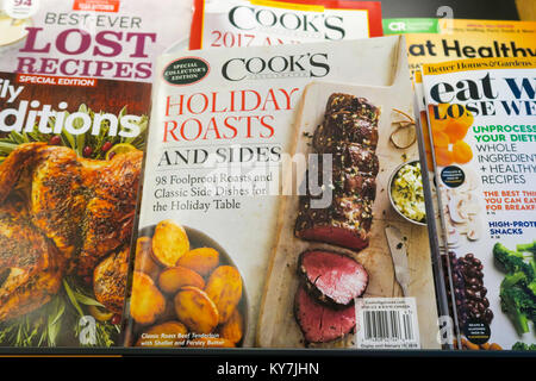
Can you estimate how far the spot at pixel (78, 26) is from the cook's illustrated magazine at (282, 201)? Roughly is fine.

0.29m.

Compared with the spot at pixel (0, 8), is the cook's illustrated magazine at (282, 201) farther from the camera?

Nope.

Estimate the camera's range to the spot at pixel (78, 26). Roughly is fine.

0.64m.

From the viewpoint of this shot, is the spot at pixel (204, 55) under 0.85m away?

Yep.

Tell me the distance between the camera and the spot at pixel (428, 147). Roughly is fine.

0.57m.

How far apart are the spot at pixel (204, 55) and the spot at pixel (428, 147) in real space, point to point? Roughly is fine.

0.23m.

